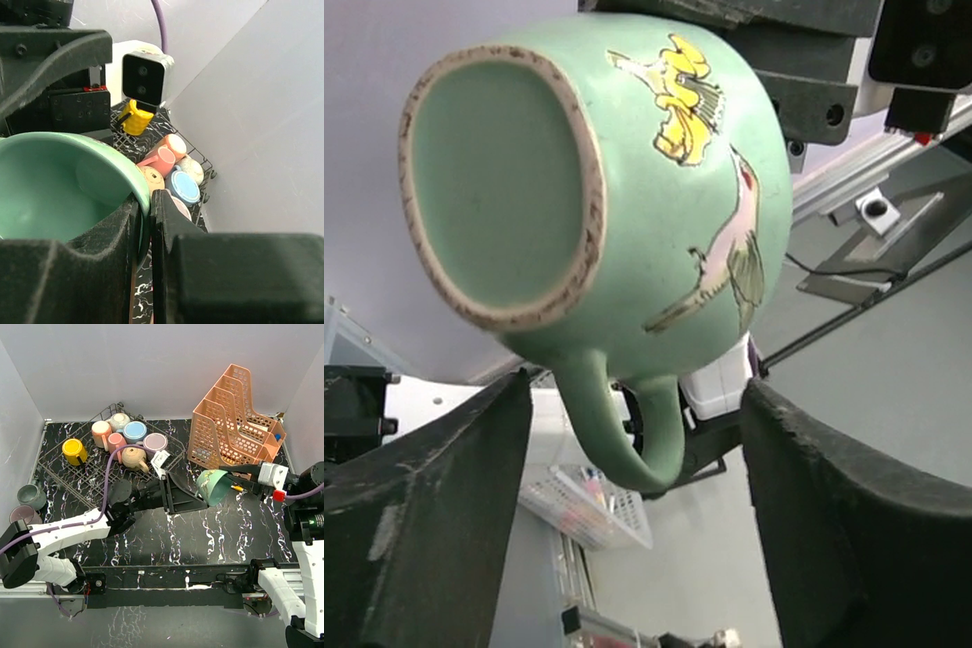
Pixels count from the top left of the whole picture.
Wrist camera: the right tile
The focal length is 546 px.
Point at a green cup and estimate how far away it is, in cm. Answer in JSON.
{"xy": [622, 247], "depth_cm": 9.2}
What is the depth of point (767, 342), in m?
3.33
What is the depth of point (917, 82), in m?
0.21
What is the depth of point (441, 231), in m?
0.10
